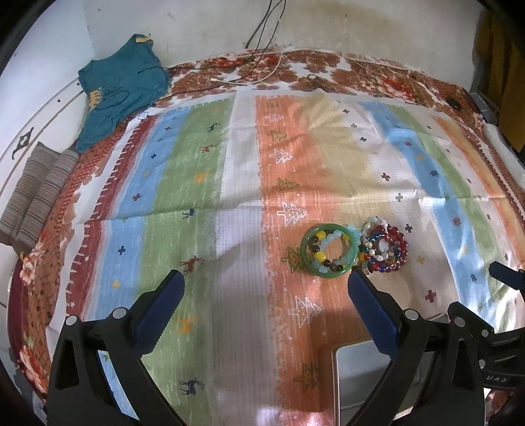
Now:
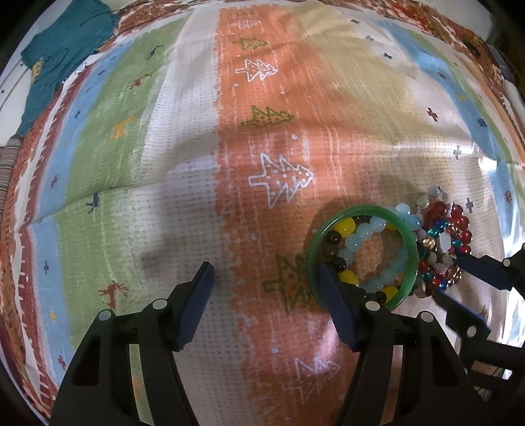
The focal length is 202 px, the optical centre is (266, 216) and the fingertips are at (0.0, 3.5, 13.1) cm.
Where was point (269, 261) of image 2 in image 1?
[284, 249]
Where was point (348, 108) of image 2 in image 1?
[327, 179]
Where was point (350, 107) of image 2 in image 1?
[328, 179]
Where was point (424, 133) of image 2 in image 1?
[371, 189]
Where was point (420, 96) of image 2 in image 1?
[378, 166]
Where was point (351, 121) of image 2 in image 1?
[327, 186]
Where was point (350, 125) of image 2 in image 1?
[326, 188]
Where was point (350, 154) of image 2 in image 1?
[325, 203]
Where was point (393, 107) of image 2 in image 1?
[356, 176]
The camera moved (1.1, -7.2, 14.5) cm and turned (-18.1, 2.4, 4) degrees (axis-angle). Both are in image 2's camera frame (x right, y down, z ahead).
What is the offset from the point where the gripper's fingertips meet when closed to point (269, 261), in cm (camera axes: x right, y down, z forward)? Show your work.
Same point in image 1: (284, 249)
Lens distortion: small
With the camera's turn undone = (284, 249) rotated by (18.1, -2.4, -4) degrees = (275, 184)
Shift in y = 184 - 261 = -77 px
Pixels from centre = 184 - 216 = -32 px
Depth = (focal length * move down - pixels from centre * move ahead) / shift = (202 * (-7.2) - (-32) * 14.5) / (-77) = (-1454.4 - (-464)) / (-77) = -990.4 / (-77) = 12.9 cm
Right of the camera = (x - centre x) * depth / focal length = (269 - 266) * 12.9 / 202 = 0.2 cm
Down from the camera = (y - centre y) * depth / focal length = (261 - 216) * 12.9 / 202 = 2.9 cm
Offset = (right, down, depth) - fingertips = (0.2, 2.9, 12.9) - (0.0, 3.5, 13.1) = (0.2, -0.6, -0.2) cm
Would the fingertips close on that exact spot? yes
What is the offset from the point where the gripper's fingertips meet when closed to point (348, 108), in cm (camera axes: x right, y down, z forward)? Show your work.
Same point in image 1: (327, 179)
Lens distortion: too large to triangulate
Estimated depth ~ 15.0 cm
Right of the camera ~ 7.3 cm
Down from the camera ~ -9.6 cm
Offset = (right, down, depth) - fingertips = (7.3, -9.6, 15.0) - (0.0, 3.5, 13.1) = (7.3, -13.1, 1.9) cm
Would the fingertips close on that exact spot? no
